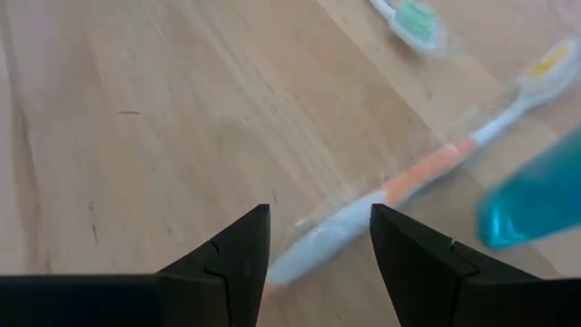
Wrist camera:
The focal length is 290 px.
[INFO] side offset from the fingertips to the toothbrush at 547,77 (cm; count right as positive): 11
[INFO] the toothbrush at 547,77 forward distance from tips along the gripper's pointing direction (cm): 5
[INFO] the toothbrush at 547,77 vertical alignment error from the gripper's centerline, hand camera (cm; positive means up): 5
